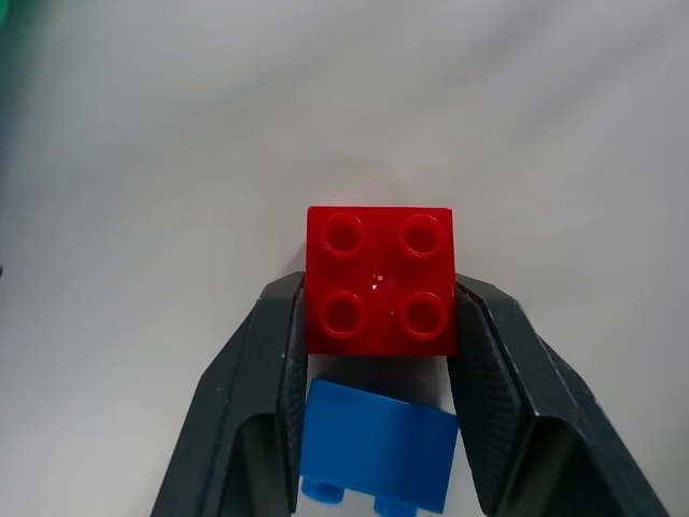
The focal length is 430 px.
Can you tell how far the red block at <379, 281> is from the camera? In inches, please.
Roughly 3.6 inches.

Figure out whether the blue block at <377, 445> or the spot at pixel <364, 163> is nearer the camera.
I'd say the blue block at <377, 445>.

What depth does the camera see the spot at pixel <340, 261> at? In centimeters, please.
I'd say 9.2 centimeters.

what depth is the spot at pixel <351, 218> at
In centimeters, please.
About 9.2 centimeters.

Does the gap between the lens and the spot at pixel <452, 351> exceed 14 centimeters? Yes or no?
no

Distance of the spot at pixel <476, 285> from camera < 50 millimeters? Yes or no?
no

